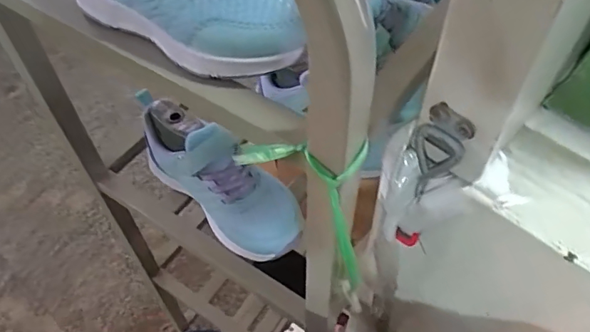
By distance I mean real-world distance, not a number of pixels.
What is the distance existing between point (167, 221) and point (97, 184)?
85 mm

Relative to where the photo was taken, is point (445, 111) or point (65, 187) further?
point (65, 187)

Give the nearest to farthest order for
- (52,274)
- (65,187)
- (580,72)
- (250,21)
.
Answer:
(250,21)
(580,72)
(52,274)
(65,187)

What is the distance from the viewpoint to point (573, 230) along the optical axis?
0.241 metres

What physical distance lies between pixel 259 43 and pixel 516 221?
151mm

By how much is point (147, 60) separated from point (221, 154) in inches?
6.59

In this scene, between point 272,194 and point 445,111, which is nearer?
point 445,111

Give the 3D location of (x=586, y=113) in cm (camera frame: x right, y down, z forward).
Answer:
(16.7, -3.0, 28.6)

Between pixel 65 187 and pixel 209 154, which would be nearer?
pixel 209 154

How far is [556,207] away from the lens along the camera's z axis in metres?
0.248

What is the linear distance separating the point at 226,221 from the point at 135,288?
1032 millimetres

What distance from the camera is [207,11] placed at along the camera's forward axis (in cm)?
23.8

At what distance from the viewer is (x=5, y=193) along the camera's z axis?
148.5 cm

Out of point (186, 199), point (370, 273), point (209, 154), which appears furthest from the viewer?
point (186, 199)

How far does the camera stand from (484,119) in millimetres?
224

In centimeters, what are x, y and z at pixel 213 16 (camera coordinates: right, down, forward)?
(-3.9, -7.1, 23.6)

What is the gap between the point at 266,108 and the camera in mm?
249

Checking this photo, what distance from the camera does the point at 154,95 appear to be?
47.5 cm

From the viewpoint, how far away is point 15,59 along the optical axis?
388 millimetres

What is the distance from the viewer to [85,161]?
48.8 cm

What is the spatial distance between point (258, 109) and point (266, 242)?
0.660ft

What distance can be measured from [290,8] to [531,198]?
0.153 meters

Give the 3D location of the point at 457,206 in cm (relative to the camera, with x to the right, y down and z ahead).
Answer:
(8.5, 2.1, 25.9)
